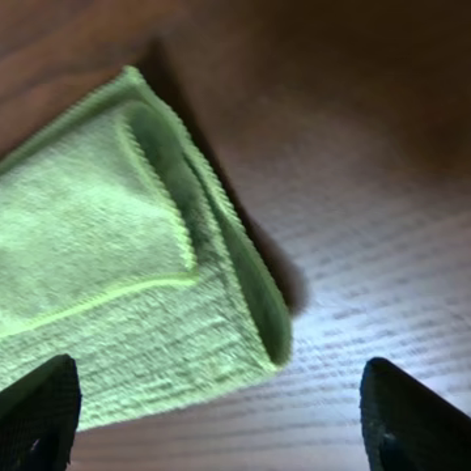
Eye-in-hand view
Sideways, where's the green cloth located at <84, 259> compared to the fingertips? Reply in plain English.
Laterally, the green cloth located at <84, 259> lies away from the gripper tips by 5.2 cm to the left.

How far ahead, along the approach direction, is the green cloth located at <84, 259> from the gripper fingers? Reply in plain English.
Along where the gripper points, the separation between its tips and the green cloth located at <84, 259> is 7.5 cm.

